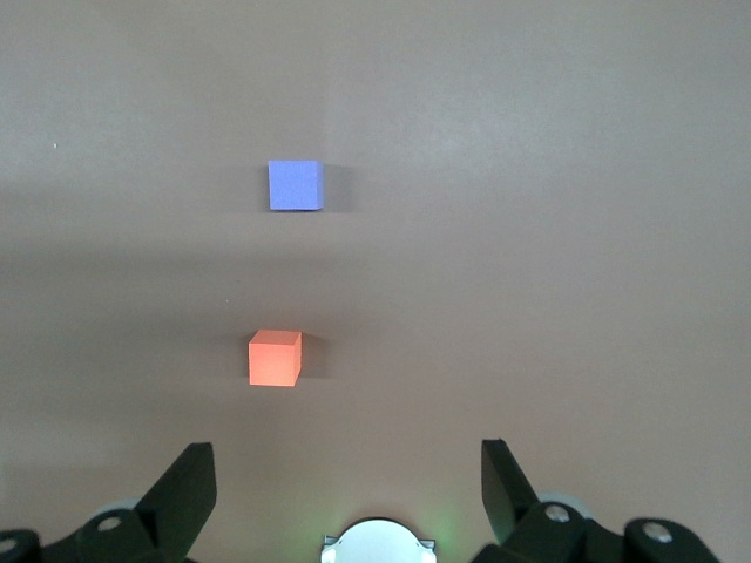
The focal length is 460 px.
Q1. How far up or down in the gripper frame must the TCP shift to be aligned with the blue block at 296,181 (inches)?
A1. It's 5.5 in up.

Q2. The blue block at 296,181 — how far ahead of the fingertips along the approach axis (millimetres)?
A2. Estimated 417 mm.

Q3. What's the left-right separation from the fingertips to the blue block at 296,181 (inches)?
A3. Should be 3.4 in to the left.

